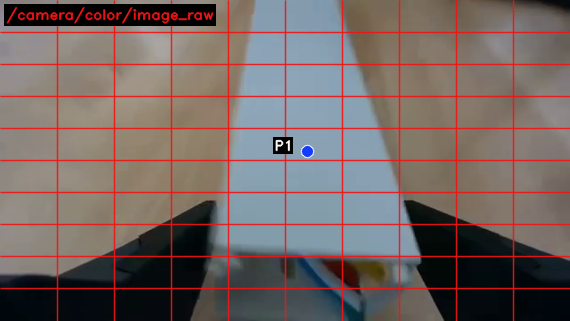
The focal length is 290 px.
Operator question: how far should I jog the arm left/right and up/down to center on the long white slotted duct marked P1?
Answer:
Left 0 centimetres; up 3 centimetres
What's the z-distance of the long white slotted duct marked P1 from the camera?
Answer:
Approx. 9 centimetres
